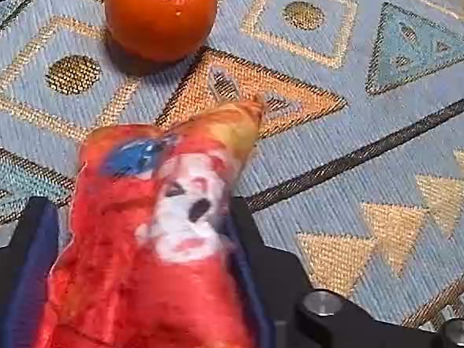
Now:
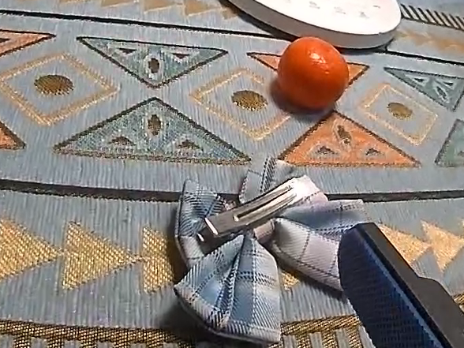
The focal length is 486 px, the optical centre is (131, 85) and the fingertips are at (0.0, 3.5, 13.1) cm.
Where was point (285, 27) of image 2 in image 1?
out of view
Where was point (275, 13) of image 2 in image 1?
out of view
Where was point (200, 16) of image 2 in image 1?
out of view
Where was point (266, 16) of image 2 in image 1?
out of view
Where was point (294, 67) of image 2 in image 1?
[131, 13]
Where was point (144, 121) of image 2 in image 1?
out of view
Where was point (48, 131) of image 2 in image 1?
out of view
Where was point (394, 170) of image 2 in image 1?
[309, 128]
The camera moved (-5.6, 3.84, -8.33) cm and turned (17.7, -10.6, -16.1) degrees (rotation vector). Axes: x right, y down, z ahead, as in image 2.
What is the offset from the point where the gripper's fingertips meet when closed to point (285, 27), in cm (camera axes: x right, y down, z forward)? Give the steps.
Same point in image 1: out of view, so can't triangulate
Depth: about 29.7 cm
Right of the camera: about 9.8 cm
Down from the camera: about -3.7 cm
Offset = (right, down, depth) - fingertips = (9.8, -3.7, 29.7) - (0.0, 3.5, 13.1) = (9.8, -7.2, 16.6) cm
Would closing now pinch that exact spot? no
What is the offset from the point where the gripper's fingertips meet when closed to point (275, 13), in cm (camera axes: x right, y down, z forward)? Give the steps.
Same point in image 1: out of view, so can't triangulate
Depth: about 29.6 cm
Right of the camera: about 9.1 cm
Down from the camera: about -4.6 cm
Offset = (right, down, depth) - fingertips = (9.1, -4.6, 29.6) - (0.0, 3.5, 13.1) = (9.1, -8.1, 16.5) cm
Would closing now pinch that exact spot? no
